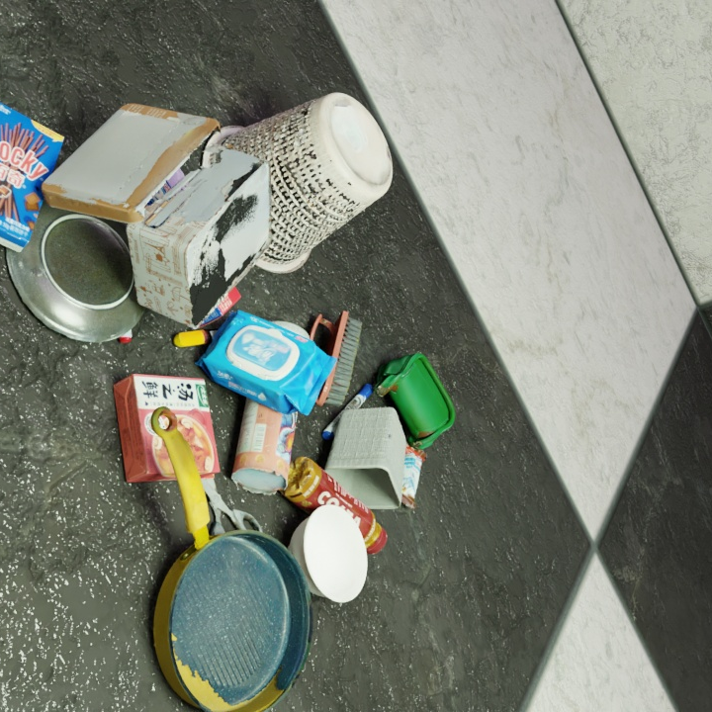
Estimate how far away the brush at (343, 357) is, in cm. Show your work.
Edges: (342, 311), (342, 403)
True size across the view: about 12.8 cm
Apparent size = 403 - 311 = 92 px
Focal length: about 910 px
Distance from the camera = focal length * true size / apparent size = 910 * 12.8 / 92 = 126.6 cm
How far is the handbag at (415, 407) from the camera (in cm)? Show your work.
Edges: (391, 360), (441, 435)
True size across the view: about 13.7 cm
Apparent size = sqrt((441 - 391)^2 + (435 - 360)^2) = 90 px
Distance from the camera = focal length * true size / apparent size = 910 * 13.7 / 90 = 138.5 cm
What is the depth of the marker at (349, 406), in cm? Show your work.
Edges: (372, 384), (322, 439)
True size across the view: about 10.6 cm
Apparent size = sqrt((372 - 322)^2 + (439 - 384)^2) = 74 px
Distance from the camera = focal length * true size / apparent size = 910 * 10.6 / 74 = 130.4 cm
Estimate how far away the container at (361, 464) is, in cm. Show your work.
Edges: (373, 407), (373, 510)
True size across the view: about 13.9 cm
Apparent size = 510 - 407 = 103 px
Distance from the camera = focal length * true size / apparent size = 910 * 13.9 / 103 = 122.8 cm
